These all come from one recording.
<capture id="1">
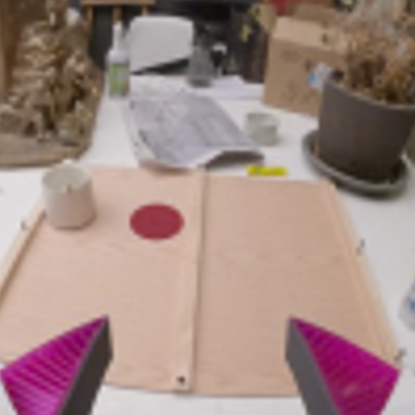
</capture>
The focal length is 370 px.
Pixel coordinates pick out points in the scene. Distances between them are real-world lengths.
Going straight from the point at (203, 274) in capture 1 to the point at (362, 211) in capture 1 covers 366mm.
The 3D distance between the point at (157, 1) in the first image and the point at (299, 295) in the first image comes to 2457mm.
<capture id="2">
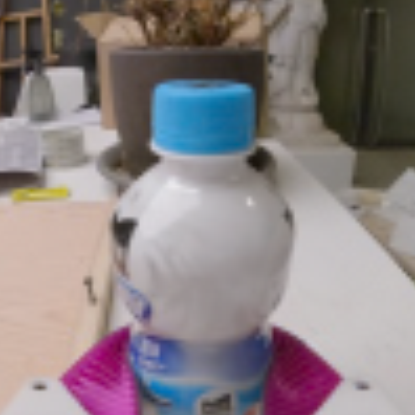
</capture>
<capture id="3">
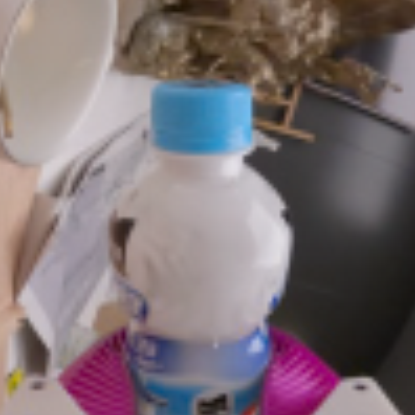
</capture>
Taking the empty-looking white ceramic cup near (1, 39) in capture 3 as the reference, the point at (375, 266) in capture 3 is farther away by 2442mm.
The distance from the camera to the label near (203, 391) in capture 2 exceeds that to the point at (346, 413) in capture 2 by 23mm.
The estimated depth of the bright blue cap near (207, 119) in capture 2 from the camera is 87mm.
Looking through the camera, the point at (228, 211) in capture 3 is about 91mm away.
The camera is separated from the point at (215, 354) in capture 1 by 430mm.
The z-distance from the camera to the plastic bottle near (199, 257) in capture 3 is 89mm.
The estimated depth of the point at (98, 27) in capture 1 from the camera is 2401mm.
